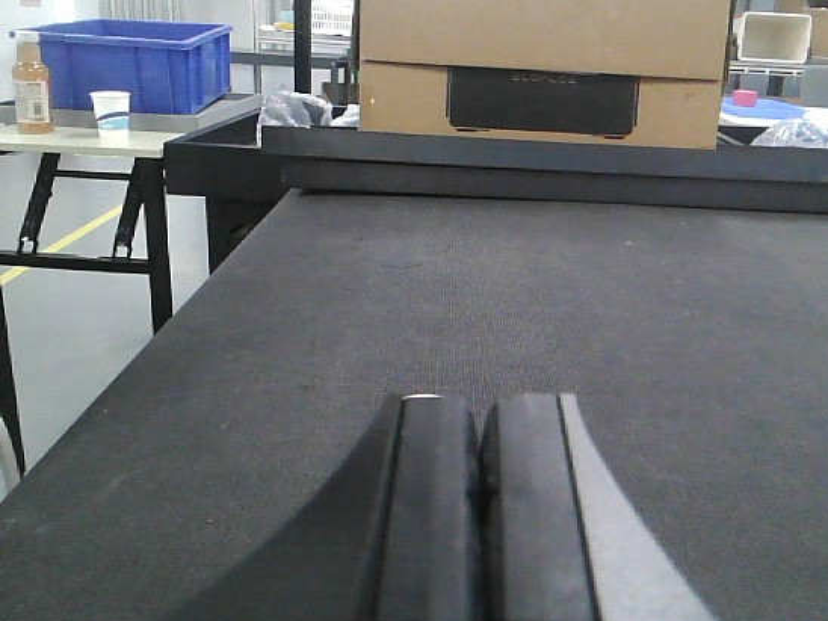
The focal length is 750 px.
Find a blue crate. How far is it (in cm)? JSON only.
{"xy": [173, 67], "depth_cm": 138.3}
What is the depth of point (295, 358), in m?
0.502
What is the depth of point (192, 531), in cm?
33.5
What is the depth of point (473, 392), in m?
0.469
